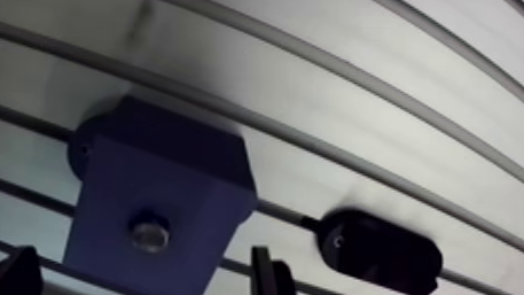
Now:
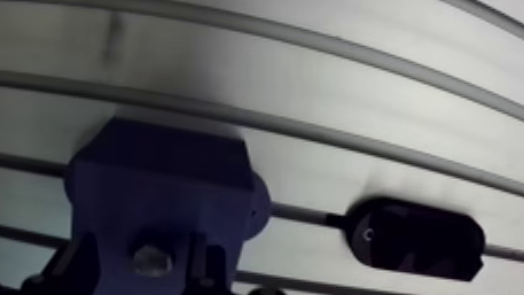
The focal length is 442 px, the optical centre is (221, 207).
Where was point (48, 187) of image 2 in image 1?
[51, 149]
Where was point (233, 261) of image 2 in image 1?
[221, 249]
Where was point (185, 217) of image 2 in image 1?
[187, 203]
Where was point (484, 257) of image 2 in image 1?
[439, 280]
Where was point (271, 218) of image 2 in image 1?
[254, 212]
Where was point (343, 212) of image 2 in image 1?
[319, 218]
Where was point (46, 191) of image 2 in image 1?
[48, 152]
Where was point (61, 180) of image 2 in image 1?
[66, 145]
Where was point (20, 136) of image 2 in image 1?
[31, 95]
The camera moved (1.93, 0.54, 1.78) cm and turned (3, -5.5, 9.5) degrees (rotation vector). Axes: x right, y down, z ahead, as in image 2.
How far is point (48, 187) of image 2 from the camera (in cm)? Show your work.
Same point in image 1: (51, 149)
Lens distortion: too large to triangulate
Estimated depth ≈ 25.0 cm
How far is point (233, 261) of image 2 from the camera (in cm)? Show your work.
Same point in image 1: (221, 249)
Lens distortion: small
Without the rotation = (221, 249) rotated by (-3, 5.5, -9.5) degrees = (272, 269)
Parallax in x = 272 - 233 = 39 px
Pixels from centre = 272 - 221 = 51 px
Depth = (focal length × move right - pixels from centre × move ahead) / parallax = (442 × 1.93 - 51 × 1.78) / 39 = (853.06 - 90.78) / 39 = 762.28 / 39 = 19.5 cm
